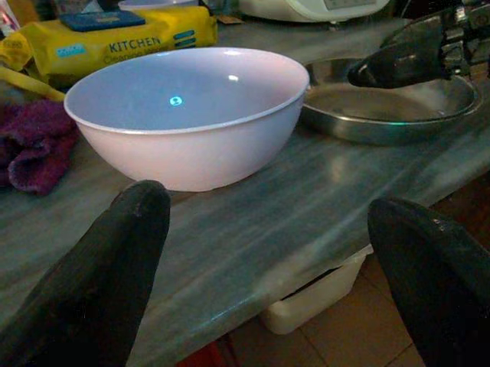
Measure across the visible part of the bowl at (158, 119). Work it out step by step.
Physical span ≈ 11.5 cm
Endpoints: (73, 119), (297, 119)
Span in the image = 297 - 73 = 224 px
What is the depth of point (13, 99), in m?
0.274
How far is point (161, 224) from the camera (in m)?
0.092
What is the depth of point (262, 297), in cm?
14.7
